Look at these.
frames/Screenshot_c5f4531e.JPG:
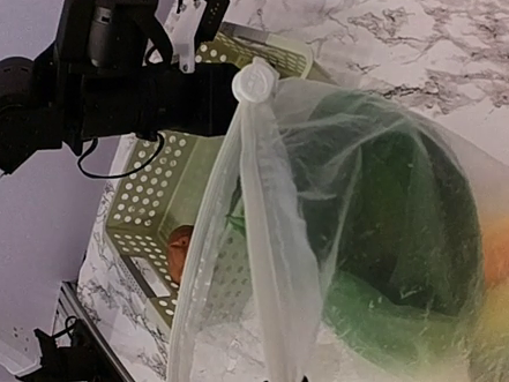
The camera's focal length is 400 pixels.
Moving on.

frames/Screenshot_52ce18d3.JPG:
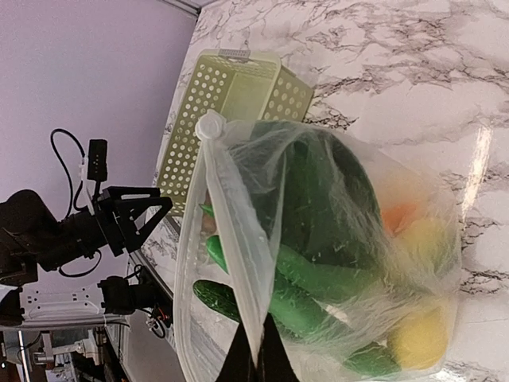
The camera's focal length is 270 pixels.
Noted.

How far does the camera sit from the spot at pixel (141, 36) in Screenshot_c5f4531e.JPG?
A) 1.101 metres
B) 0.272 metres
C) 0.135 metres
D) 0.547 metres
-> B
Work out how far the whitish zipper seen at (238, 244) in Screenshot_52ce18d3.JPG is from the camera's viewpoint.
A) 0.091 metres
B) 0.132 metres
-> A
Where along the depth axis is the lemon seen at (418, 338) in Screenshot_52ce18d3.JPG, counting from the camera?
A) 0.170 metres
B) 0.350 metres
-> A
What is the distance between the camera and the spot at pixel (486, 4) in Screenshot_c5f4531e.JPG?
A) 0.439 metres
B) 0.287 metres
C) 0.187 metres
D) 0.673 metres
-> B
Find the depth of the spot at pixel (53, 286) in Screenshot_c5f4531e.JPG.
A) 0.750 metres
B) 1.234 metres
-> A
